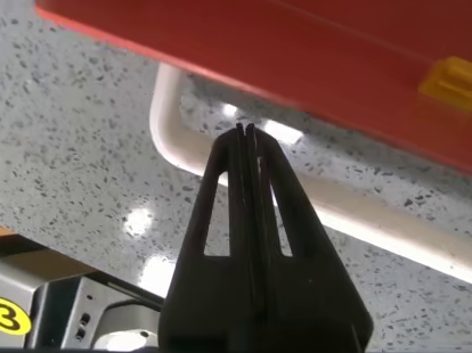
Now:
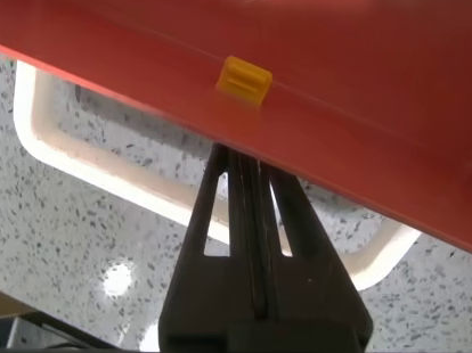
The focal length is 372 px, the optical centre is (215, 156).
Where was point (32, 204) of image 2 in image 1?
[120, 178]
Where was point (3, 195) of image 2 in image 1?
[88, 169]
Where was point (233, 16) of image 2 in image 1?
out of view
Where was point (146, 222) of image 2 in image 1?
hidden
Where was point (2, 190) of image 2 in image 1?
[87, 164]
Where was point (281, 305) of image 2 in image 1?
on the gripper
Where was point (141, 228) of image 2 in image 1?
hidden
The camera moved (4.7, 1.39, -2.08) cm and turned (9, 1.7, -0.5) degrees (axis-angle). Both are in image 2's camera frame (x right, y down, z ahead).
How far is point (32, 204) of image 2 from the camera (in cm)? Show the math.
Same point in image 1: (120, 178)
Lens distortion: small
With the camera's turn undone = (120, 178) rotated by (-9, -1.7, 0.5) degrees = (105, 237)
Shift in x = 105 - 32 = 73 px
Pixels from centre = 105 - 215 = -110 px
Depth = (focal length * move right - pixels from centre * move ahead) / shift = (372 * 4.7 - (-110) * (-2.08)) / 73 = (1748.4 - 228.8) / 73 = 1519.6 / 73 = 20.8 cm
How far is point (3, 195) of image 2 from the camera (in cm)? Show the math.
Same point in image 1: (88, 169)
Lens distortion: small
With the camera's turn undone = (88, 169) rotated by (-9, -1.7, 0.5) degrees = (73, 228)
Shift in x = 73 - 3 = 70 px
Pixels from centre = 73 - 215 = -142 px
Depth = (focal length * move right - pixels from centre * move ahead) / shift = (372 * 4.7 - (-142) * (-2.08)) / 70 = (1748.4 - 295.36) / 70 = 1453.04 / 70 = 20.8 cm
